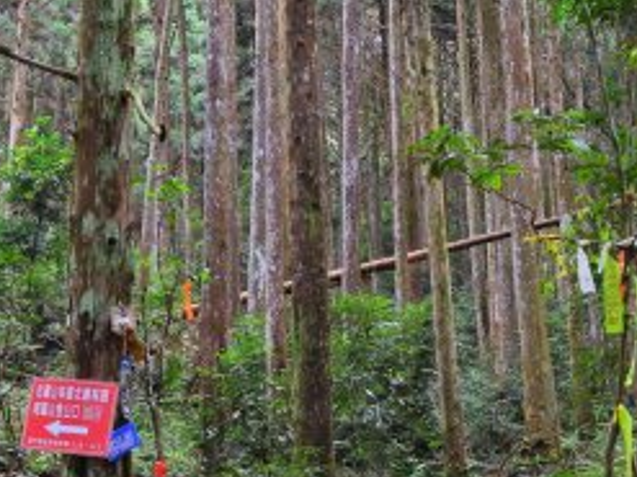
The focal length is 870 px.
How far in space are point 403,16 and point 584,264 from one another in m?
13.3

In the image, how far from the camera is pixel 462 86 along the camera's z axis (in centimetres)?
1814

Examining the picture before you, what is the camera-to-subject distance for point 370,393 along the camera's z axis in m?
9.13

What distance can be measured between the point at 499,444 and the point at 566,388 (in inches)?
115

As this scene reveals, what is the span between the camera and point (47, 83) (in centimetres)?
2926

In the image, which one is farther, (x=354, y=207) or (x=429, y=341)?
(x=354, y=207)

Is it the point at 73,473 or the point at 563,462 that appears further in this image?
the point at 563,462

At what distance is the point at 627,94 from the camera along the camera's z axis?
4.16 m

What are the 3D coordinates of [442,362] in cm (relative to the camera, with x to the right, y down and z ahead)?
(132, 133, 920)

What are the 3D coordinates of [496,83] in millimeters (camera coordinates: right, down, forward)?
(2530, -2180, 12481)

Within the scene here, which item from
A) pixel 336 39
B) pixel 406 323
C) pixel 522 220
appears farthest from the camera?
pixel 336 39

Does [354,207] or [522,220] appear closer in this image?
[522,220]

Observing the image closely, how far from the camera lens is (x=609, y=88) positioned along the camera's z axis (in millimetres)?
4181

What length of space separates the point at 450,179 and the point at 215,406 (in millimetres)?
18758

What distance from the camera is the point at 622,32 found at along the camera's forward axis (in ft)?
15.8

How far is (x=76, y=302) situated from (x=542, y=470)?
8747 mm

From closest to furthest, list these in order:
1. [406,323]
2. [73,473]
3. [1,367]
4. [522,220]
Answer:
[73,473] < [1,367] < [406,323] < [522,220]

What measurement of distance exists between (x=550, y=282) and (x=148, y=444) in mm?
7515

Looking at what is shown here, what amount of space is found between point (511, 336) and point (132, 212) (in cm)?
1376

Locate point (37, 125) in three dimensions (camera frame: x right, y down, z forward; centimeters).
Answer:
(-318, -127, 989)

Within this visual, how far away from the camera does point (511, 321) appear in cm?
1656

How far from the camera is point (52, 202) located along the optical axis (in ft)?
29.5

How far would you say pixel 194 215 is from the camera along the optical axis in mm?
24700
